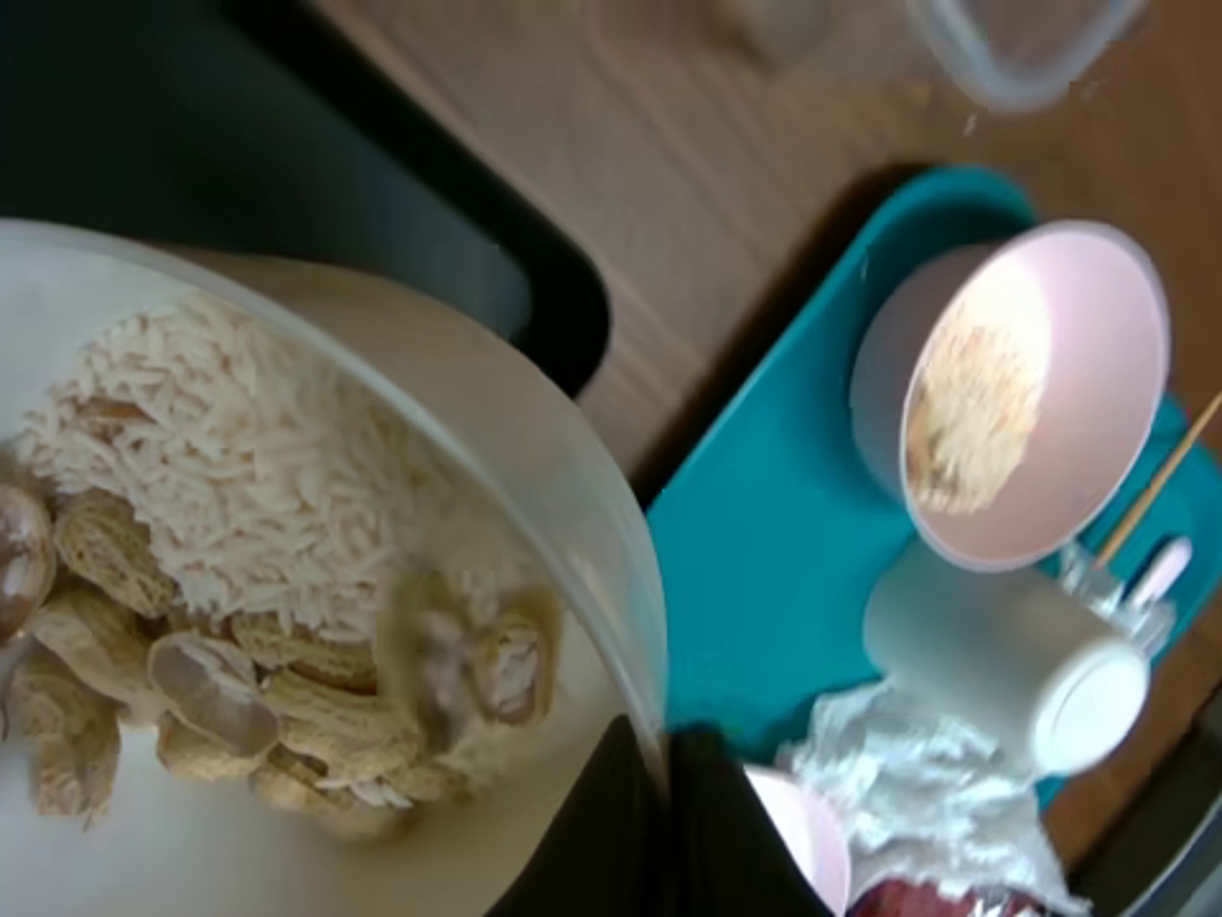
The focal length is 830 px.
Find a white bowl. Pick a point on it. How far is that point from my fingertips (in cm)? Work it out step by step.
Where the fingertips would meet: pixel (656, 754), depth: about 9.5 cm
White bowl: pixel (1078, 266), depth: about 27.7 cm
Forward = object depth - fingertip depth = 27.7 - 9.5 = 18.2 cm
Right of the fingertips: about 14.0 cm
Down from the fingertips: about -9.9 cm
Straight-line distance = sqrt(forward^2 + right^2 + down^2) = sqrt(18.2^2 + 14.0^2 + (-9.9)^2) = 25.0 cm
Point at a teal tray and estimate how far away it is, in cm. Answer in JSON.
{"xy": [777, 523], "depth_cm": 31.3}
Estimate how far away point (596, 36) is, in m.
0.233
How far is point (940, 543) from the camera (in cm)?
28.1
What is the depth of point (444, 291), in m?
0.236
